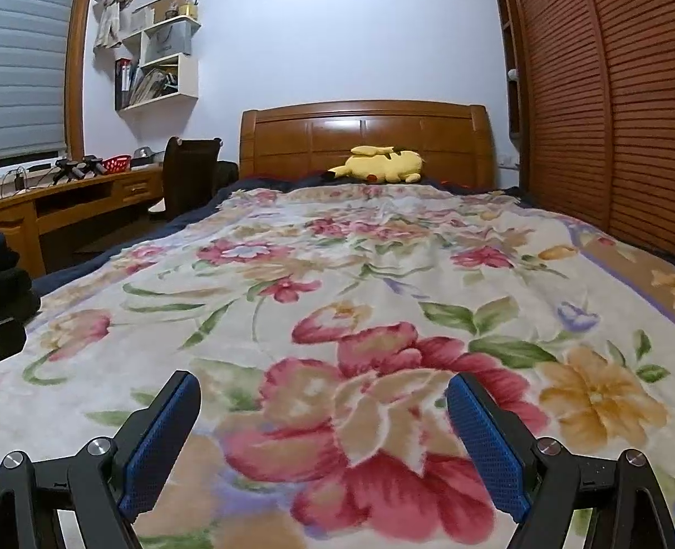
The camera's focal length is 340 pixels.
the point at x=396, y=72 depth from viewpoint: 174 centimetres
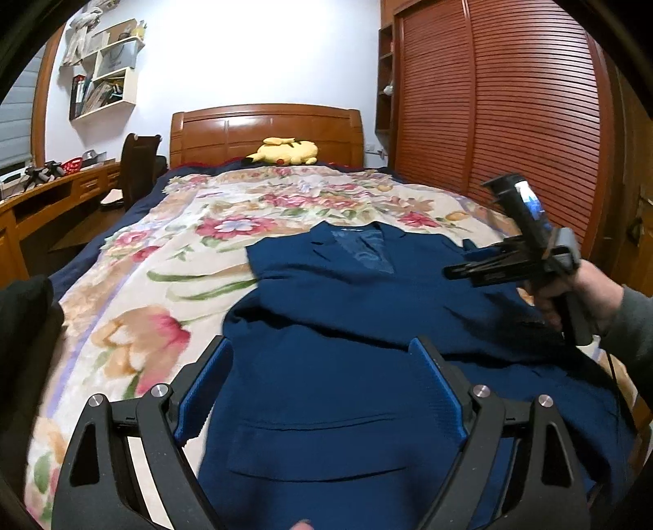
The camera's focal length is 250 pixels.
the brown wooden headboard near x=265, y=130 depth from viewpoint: 145 centimetres
